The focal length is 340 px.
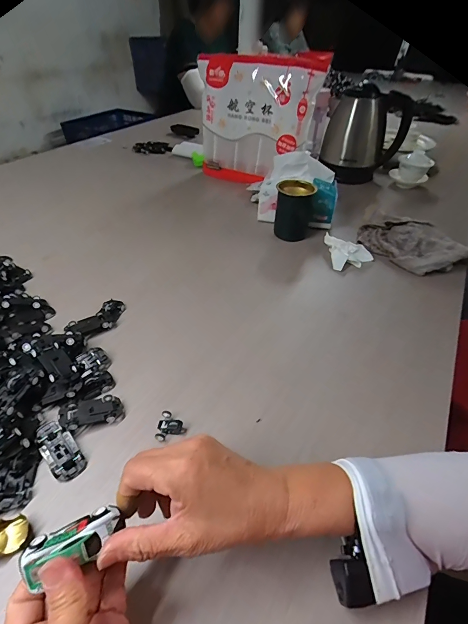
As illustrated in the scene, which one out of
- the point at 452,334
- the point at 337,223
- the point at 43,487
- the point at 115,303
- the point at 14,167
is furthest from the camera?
the point at 14,167

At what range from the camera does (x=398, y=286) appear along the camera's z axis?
2.018 feet

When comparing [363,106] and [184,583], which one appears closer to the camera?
[184,583]

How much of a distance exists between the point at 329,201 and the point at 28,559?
0.692 m

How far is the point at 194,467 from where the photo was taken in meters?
0.239

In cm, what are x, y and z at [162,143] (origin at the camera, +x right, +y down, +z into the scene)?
(-24.1, -56.6, 114.0)

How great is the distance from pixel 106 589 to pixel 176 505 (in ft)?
0.262

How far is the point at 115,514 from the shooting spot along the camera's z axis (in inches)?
9.51

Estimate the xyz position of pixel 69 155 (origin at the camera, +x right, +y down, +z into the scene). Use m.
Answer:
(-0.544, -0.517, 1.121)

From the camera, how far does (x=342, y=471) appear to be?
0.922 ft

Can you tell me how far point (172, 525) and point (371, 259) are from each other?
56.4 cm

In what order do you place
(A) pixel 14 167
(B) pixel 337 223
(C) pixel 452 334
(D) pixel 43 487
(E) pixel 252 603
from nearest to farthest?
(E) pixel 252 603, (D) pixel 43 487, (C) pixel 452 334, (B) pixel 337 223, (A) pixel 14 167

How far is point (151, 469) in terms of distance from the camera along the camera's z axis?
0.242m

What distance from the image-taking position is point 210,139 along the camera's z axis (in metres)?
0.907

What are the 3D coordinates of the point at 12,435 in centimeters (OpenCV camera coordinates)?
(-21.9, 12.2, 33.6)

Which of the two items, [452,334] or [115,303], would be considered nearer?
[115,303]

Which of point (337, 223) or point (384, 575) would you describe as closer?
point (384, 575)

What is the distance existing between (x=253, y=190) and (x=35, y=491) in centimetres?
73.3

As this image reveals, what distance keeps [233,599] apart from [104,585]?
0.102 metres

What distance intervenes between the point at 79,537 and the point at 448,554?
0.915 ft

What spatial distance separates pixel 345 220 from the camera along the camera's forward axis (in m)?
0.728

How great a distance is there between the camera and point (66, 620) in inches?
7.70

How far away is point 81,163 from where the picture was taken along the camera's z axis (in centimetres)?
111.6
